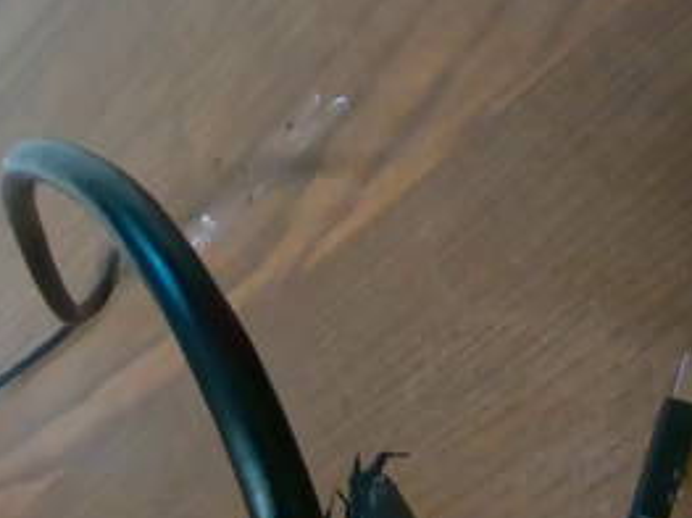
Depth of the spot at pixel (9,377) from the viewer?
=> ~14.7 inches
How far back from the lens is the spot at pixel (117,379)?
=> ~12.8 inches
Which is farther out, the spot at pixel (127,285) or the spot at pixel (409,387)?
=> The spot at pixel (127,285)
